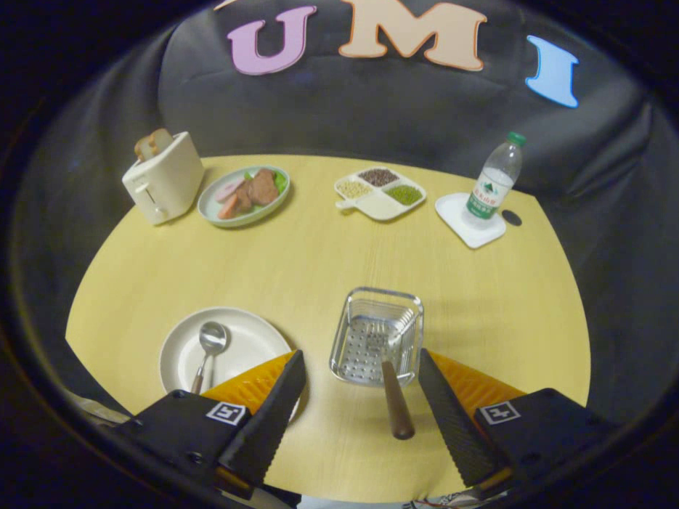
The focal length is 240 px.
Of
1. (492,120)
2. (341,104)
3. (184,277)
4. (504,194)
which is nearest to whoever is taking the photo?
(504,194)

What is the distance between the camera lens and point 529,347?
25.9 centimetres

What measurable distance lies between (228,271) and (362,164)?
1.451 feet

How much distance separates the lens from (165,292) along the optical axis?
34.5 cm

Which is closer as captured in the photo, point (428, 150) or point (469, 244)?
point (469, 244)

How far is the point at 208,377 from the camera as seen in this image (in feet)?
0.81

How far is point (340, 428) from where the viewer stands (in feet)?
0.70

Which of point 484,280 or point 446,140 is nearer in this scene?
point 484,280

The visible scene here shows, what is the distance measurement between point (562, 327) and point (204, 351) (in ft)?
1.96

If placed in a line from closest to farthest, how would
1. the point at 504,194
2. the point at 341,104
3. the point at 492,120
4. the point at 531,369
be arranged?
1. the point at 531,369
2. the point at 504,194
3. the point at 492,120
4. the point at 341,104

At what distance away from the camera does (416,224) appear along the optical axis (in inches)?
16.86

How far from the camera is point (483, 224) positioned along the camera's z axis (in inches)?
15.43

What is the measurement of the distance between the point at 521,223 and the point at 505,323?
28.9 cm

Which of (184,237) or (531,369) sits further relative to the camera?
(184,237)

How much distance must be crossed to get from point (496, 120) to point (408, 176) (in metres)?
0.31

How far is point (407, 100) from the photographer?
458 millimetres

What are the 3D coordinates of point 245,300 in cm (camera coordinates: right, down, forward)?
(-14.4, 7.9, 33.7)

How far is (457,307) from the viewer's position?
1.043ft

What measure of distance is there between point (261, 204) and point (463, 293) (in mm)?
416

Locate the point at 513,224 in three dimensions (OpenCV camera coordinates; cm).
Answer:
(37.5, -8.0, 41.7)

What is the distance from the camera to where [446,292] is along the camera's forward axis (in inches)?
13.22

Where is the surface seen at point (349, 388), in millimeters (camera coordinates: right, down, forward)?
(7, 189, 250)

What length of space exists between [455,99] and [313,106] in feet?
1.23
